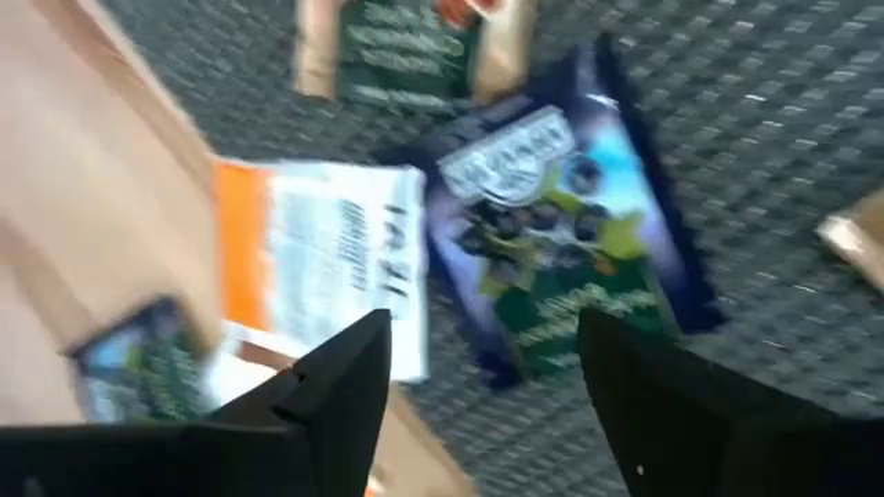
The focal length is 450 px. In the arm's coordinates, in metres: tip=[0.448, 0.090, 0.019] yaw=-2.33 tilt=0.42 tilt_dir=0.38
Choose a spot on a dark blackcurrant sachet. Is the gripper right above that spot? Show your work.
Dark blackcurrant sachet: at (557, 234)
Going straight down, the gripper lands at: (513, 302)
Gap right in the picture ≈ 0.011 m
Gap up in the picture ≈ 0.020 m
Picture right, in the arm's axes = (cos(yaw), sin(yaw)) = (cos(-2.33), sin(-2.33)) = (-0.688, -0.725)
Picture up, in the arm's axes = (-sin(yaw), cos(yaw)) = (0.725, -0.688)
Move = gap right × picture right + gap up × picture up = 0.011 × (-0.688, -0.725) + 0.020 × (0.725, -0.688) = (0.007, -0.022) m
Target = tip + move = (0.448, 0.090) + (0.007, -0.022) = (0.455, 0.068) m
Length of the move = √(0.007² + (-0.022)²) = 0.023 m
Lined up (within 0.02 m)? 0.023 ≥ 0.02, so no
